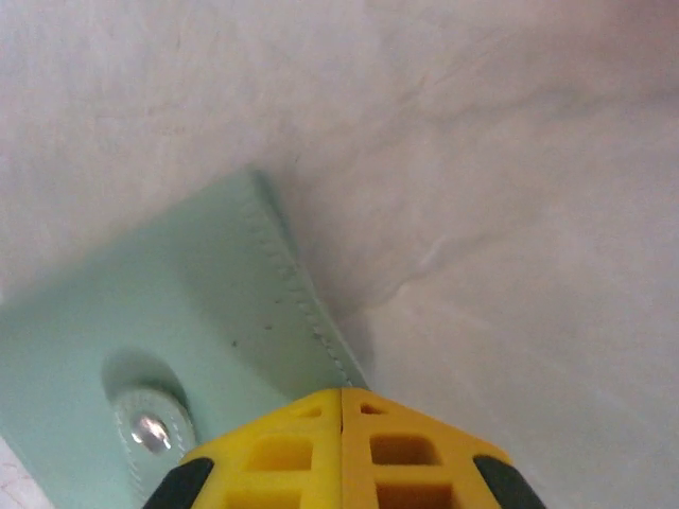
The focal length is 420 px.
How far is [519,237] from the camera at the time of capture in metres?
0.088

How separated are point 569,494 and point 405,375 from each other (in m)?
0.044

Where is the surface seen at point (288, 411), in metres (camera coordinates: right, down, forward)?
(-0.009, 0.030, 0.079)

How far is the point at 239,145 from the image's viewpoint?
0.103m

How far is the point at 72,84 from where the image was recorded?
115 millimetres

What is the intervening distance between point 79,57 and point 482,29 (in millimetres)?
104

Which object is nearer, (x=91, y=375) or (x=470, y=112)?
(x=470, y=112)

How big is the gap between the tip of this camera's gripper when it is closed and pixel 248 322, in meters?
0.030

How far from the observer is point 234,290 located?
0.098 m

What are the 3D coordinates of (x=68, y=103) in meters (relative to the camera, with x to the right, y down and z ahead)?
(-0.075, -0.043, 0.116)

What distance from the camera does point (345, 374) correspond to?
3.82 inches

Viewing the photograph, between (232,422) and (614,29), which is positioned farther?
(232,422)

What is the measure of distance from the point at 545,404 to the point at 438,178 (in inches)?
2.17

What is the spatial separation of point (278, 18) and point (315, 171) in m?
0.036

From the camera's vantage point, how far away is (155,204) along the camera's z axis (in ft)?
0.368

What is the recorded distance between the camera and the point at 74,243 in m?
0.122

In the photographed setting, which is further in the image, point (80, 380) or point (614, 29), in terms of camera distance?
point (80, 380)

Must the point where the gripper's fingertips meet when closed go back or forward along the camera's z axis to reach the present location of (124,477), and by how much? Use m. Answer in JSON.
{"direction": "forward", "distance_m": 0.022}

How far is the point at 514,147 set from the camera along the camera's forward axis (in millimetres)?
86

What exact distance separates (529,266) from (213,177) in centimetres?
7.8

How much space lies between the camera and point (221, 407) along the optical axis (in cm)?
10.3

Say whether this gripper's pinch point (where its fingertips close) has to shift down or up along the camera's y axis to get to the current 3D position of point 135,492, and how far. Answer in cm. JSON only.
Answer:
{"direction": "down", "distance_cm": 3.1}

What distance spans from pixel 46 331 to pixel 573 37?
0.147 m

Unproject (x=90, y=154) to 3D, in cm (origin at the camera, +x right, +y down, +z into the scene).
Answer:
(-6.9, -2.9, 11.6)

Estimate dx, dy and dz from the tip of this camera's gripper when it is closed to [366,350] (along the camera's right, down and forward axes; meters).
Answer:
(0.006, -0.012, 0.008)
